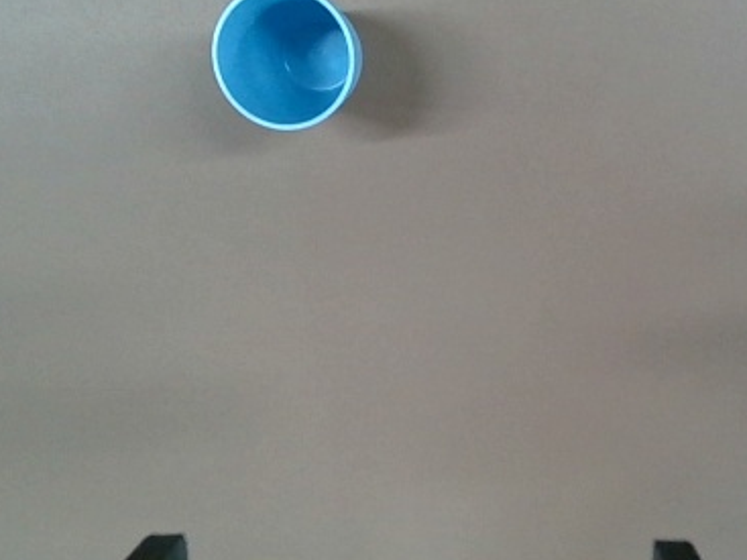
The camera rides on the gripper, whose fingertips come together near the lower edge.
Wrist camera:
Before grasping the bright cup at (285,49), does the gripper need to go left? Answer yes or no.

Yes.

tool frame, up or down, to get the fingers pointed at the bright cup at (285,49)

Up.

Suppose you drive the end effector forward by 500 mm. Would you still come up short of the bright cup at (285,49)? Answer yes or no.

No.

